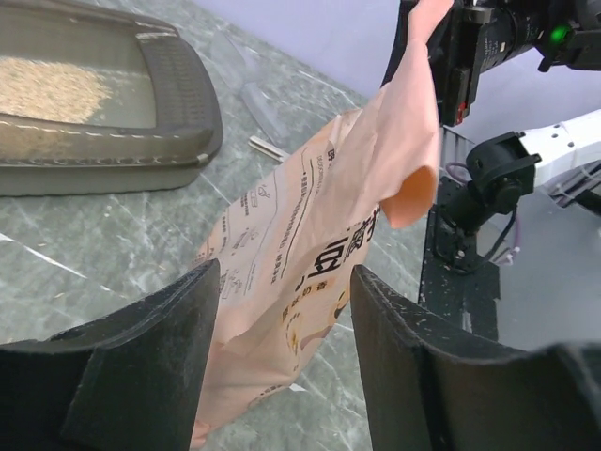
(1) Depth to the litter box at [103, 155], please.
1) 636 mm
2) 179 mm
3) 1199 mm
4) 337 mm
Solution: 4
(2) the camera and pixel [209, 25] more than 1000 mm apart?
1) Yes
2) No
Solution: 2
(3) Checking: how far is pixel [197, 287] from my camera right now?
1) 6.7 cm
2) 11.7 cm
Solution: 2
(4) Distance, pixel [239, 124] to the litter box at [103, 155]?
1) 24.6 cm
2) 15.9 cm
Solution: 1
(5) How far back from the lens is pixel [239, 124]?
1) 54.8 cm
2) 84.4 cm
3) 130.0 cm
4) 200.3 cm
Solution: 1
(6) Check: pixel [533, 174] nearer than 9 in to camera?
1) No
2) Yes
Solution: 1
